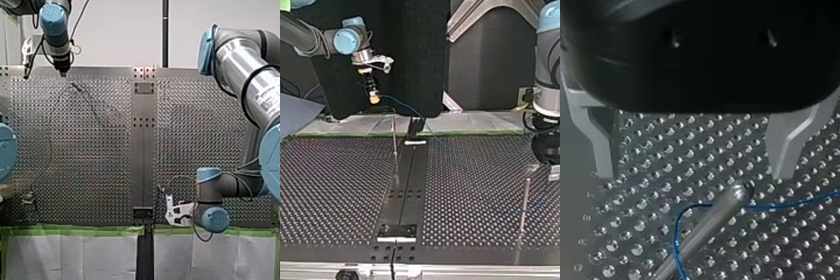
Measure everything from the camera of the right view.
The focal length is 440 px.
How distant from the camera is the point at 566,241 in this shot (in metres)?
0.33

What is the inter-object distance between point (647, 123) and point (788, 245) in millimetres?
167

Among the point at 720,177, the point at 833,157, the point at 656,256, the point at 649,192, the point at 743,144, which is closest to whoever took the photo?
the point at 656,256

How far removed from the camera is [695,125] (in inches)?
16.95

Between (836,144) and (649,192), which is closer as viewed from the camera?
(649,192)

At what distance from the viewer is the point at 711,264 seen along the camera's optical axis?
1.174 ft

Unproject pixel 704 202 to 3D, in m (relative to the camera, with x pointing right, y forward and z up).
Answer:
(0.004, 0.386, -0.055)

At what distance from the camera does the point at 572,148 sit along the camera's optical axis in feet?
1.21

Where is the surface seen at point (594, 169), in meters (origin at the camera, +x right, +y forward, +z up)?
(-0.090, 0.367, -0.025)

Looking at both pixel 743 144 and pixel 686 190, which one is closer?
pixel 686 190

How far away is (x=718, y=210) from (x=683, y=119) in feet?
0.68

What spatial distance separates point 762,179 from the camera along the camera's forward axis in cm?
42.3

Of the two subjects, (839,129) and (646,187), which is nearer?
(646,187)

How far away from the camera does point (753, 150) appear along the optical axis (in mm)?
438

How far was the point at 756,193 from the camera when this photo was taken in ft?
1.35

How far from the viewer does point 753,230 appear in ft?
1.28

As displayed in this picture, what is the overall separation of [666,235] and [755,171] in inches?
4.49

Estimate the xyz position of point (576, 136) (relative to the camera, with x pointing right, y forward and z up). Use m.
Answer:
(-0.108, 0.378, 0.003)

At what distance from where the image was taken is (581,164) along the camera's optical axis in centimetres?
36.5

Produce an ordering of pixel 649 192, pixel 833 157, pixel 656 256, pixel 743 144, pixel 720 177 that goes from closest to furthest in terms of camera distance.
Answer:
pixel 656 256 → pixel 649 192 → pixel 720 177 → pixel 743 144 → pixel 833 157

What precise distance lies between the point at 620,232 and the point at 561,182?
0.207 ft

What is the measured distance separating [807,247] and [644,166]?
0.16 meters

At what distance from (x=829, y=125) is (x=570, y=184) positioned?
28.8cm
